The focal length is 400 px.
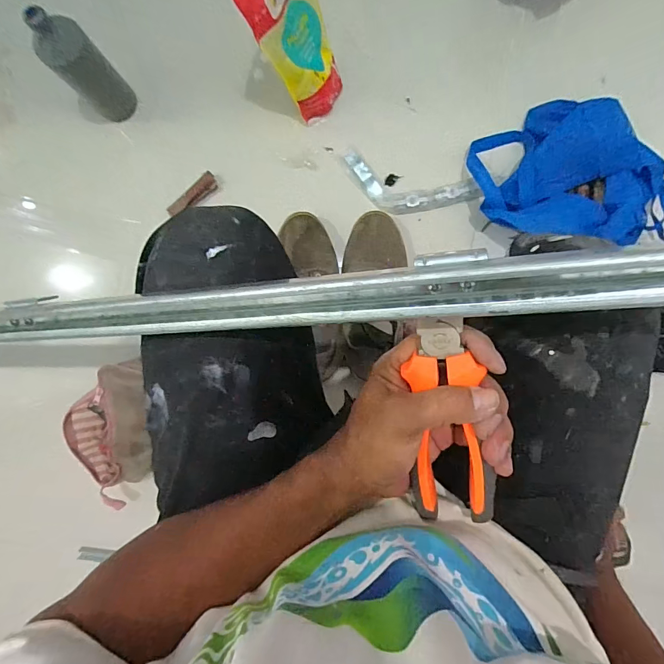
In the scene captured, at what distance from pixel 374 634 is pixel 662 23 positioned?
3.433ft

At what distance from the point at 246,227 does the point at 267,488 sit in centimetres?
21.0

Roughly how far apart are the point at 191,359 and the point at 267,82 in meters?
0.61

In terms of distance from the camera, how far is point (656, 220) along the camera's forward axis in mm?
673

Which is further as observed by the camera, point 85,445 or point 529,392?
point 85,445

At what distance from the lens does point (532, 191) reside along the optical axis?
64.8cm

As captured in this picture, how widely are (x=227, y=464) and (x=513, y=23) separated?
34.61 inches

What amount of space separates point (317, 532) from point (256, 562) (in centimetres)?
4.6

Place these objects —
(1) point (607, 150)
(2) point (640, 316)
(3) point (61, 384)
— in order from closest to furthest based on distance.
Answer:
(2) point (640, 316), (1) point (607, 150), (3) point (61, 384)

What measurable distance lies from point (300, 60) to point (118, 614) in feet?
2.29

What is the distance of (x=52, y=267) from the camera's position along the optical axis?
212.4 cm

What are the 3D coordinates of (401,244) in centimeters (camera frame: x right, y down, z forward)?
(11.9, -15.1, 68.1)

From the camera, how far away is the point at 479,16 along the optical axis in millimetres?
738

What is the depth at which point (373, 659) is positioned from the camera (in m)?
0.19

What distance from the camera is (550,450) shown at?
31.4 centimetres

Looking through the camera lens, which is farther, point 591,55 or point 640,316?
point 591,55

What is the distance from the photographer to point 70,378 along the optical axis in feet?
3.89

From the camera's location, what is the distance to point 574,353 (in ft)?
0.97

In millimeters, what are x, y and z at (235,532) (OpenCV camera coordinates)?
(-66, 137, 274)

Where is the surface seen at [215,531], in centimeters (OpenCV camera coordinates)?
(-8.1, 13.7, 27.6)

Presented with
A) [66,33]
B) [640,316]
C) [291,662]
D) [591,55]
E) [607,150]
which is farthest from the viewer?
[591,55]

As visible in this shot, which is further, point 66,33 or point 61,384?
point 61,384

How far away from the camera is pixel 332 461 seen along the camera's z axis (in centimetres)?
28.3
